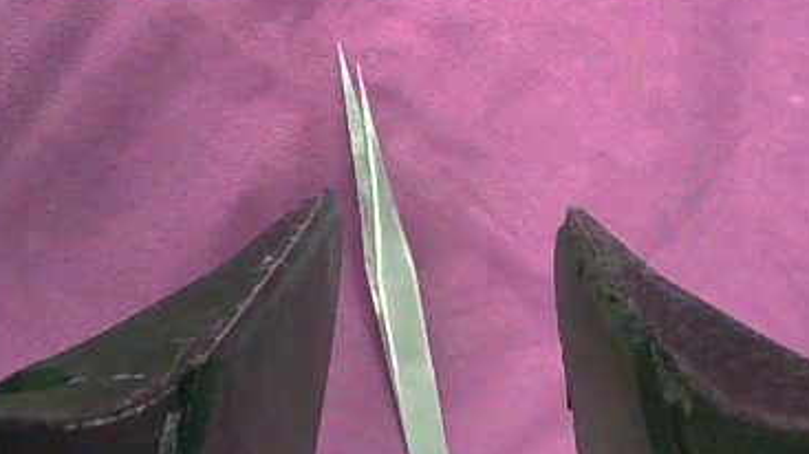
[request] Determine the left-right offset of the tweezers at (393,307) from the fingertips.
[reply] 1.2 centimeters to the left
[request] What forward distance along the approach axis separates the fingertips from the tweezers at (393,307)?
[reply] 1.4 centimeters
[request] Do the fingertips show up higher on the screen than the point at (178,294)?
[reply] yes
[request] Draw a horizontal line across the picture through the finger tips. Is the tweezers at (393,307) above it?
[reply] no
